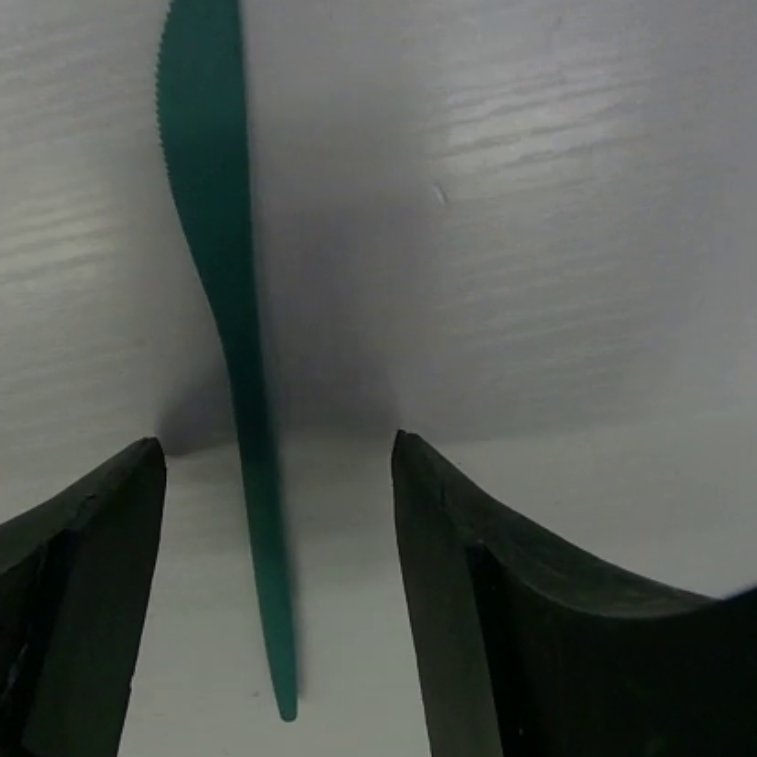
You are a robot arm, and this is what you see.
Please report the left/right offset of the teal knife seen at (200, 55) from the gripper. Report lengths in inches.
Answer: 0.4 inches left, approximately.
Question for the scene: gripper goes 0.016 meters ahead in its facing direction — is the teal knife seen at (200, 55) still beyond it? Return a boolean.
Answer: true
